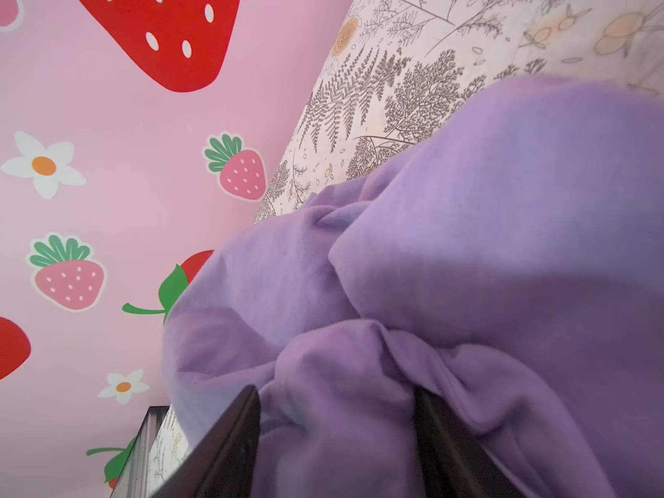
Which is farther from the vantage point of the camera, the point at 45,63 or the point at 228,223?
the point at 228,223

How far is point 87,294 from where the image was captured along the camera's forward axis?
1.215ft

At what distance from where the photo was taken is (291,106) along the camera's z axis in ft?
1.271

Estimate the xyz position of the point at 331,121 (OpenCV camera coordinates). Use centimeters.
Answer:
(0.0, -11.5, 26.6)

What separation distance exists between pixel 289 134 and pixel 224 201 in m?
0.130

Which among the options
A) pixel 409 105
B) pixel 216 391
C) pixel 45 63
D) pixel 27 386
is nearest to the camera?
pixel 216 391

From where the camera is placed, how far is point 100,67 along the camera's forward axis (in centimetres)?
29.1

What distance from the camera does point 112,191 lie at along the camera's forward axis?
338mm

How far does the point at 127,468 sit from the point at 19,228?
406mm

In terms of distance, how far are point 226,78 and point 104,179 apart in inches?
7.16

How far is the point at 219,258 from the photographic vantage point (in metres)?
0.144

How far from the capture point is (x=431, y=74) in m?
0.175

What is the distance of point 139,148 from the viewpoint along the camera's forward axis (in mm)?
332

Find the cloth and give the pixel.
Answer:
[526, 241]

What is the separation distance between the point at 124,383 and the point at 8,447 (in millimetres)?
153

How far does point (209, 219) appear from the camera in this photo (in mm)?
400

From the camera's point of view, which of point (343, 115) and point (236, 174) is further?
point (236, 174)

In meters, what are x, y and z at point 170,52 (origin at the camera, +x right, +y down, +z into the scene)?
(-0.179, -0.205, 0.310)
